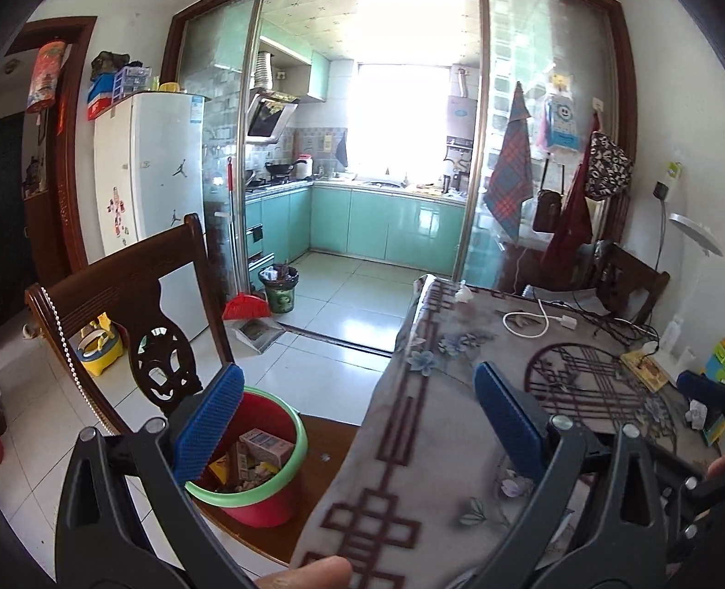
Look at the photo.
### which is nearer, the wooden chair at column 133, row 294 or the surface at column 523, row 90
The wooden chair at column 133, row 294

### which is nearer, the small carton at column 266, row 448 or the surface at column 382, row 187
The small carton at column 266, row 448

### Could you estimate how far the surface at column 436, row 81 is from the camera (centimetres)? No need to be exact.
Roughly 240 centimetres

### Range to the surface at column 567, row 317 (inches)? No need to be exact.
Roughly 24 inches

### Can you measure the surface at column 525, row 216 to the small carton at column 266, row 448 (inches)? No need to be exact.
Roughly 49 inches

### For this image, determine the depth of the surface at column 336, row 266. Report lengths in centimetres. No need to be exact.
Roughly 275 centimetres

